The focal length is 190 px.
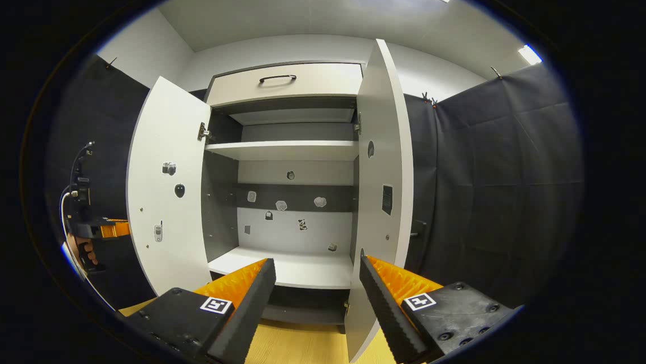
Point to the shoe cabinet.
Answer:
(285, 157)

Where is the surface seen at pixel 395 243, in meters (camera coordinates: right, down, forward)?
(0.084, 0.081, 0.187)

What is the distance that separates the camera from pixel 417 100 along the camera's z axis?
96.5cm

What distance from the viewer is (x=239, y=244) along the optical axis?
696mm

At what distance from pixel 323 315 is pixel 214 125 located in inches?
32.55

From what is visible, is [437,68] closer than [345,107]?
No

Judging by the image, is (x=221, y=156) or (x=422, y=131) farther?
(x=422, y=131)

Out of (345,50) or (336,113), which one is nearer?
(336,113)

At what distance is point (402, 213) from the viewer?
0.182 metres

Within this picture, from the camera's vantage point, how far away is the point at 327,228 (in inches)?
28.03

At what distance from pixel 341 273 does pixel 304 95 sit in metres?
0.617

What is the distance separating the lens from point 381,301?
0.269ft

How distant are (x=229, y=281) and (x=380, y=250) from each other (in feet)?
0.679

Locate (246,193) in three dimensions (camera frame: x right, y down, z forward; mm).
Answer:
(-318, 56, 706)

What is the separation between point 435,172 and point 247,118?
3.362 feet

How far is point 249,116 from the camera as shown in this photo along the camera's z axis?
1.915 feet

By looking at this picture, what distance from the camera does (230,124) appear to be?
22.70 inches

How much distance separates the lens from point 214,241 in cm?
50.6
